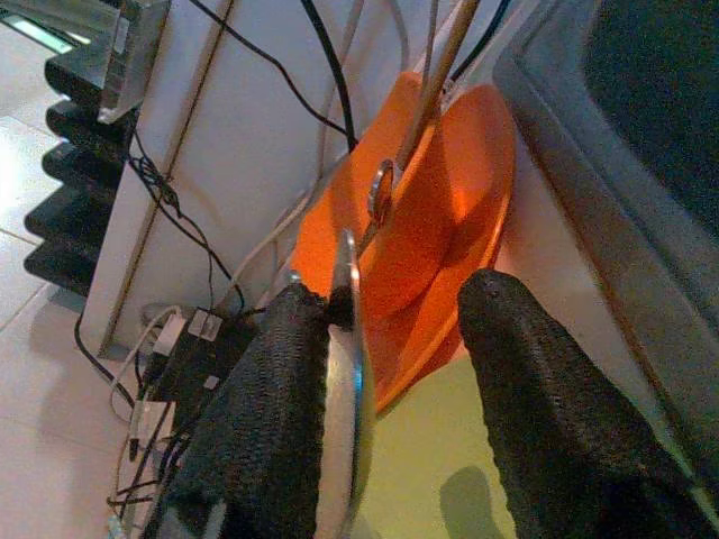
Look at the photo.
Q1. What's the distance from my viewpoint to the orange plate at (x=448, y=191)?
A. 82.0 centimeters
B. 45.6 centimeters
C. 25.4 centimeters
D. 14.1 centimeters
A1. C.

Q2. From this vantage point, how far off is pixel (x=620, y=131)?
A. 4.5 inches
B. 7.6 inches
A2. B.

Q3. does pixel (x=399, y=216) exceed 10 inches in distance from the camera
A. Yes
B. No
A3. B.

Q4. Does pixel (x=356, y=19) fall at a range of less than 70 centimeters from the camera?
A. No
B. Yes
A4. B.

